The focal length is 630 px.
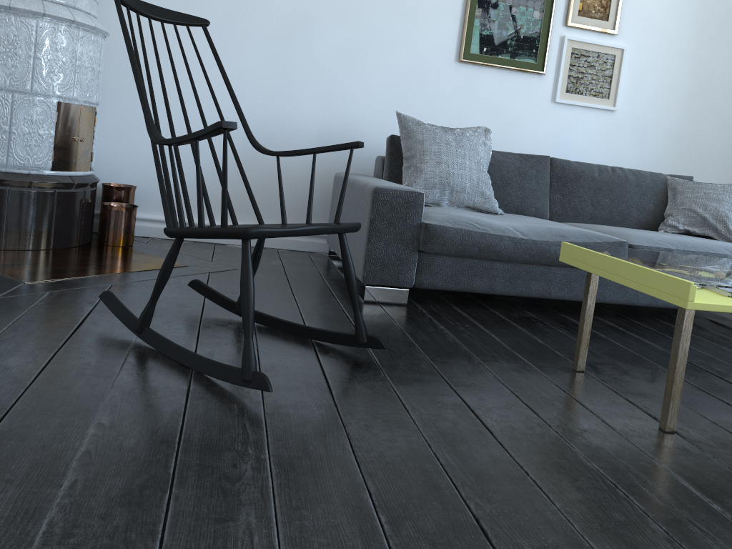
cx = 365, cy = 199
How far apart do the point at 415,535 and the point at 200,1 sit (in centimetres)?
305

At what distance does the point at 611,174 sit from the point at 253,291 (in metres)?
2.69

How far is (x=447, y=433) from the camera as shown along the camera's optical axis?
1.43 meters

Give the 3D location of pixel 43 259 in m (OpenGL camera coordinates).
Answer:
(-1.34, -0.25, -2.63)

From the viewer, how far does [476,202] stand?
3.09 meters

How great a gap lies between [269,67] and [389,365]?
217 cm

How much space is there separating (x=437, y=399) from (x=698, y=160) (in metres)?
3.32

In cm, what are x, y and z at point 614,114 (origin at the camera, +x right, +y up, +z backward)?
(157, 54, -399)

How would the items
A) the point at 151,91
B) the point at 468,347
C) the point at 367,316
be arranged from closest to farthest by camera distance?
the point at 151,91 < the point at 468,347 < the point at 367,316

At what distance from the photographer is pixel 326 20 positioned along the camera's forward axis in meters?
3.57

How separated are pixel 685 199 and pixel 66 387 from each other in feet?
10.7

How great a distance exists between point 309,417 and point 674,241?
2.17 metres

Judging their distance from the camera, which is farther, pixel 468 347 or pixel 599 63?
pixel 599 63

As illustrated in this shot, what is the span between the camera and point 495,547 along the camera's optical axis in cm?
102

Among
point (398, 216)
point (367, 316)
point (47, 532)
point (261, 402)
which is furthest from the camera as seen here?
point (398, 216)

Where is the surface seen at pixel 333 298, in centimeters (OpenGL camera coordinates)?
(-13, -41, -259)

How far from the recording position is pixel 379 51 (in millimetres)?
3644

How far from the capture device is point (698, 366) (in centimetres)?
225

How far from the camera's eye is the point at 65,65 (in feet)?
9.14

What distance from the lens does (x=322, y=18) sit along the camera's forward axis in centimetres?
356

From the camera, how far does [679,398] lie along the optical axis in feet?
5.22

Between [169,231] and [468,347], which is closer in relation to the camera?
[169,231]

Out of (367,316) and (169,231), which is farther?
(367,316)
